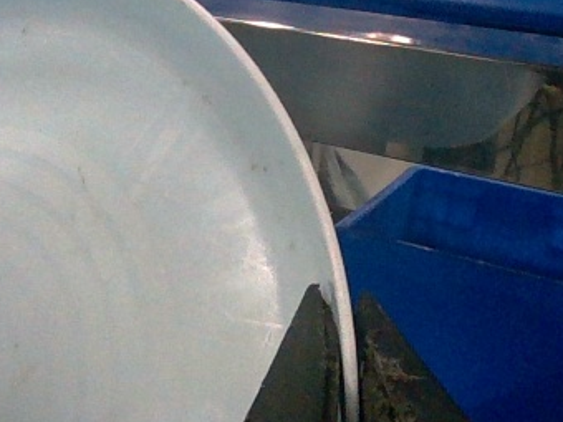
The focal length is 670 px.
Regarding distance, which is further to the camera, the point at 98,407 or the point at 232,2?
the point at 232,2

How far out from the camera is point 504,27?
234 millimetres

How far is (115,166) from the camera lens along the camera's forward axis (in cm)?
12.9

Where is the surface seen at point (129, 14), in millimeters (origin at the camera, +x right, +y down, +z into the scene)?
(-28, -36, 120)

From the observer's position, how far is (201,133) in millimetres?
118

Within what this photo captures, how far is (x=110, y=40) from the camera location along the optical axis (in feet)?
0.42

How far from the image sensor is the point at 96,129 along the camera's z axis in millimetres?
132

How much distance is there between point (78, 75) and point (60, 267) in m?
0.04

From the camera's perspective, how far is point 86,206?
0.13 metres

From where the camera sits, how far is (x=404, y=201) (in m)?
0.94

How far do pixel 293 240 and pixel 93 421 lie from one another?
51mm

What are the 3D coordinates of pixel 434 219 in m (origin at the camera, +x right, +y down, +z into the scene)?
(0.233, 0.012, 1.023)

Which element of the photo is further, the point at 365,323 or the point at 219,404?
the point at 219,404

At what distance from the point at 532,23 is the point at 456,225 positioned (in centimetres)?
81.2

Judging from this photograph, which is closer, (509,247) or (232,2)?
(232,2)

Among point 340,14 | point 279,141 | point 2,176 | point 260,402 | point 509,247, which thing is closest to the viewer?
point 260,402

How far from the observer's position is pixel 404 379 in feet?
0.26

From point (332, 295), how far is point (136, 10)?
6.3 centimetres

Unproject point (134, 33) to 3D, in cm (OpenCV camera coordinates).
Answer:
(-2.8, -3.3, 12.2)

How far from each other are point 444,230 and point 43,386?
0.94 metres

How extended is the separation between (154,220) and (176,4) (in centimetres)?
4.0

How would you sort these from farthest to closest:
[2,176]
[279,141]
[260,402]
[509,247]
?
[509,247] > [2,176] > [279,141] > [260,402]

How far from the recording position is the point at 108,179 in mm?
129
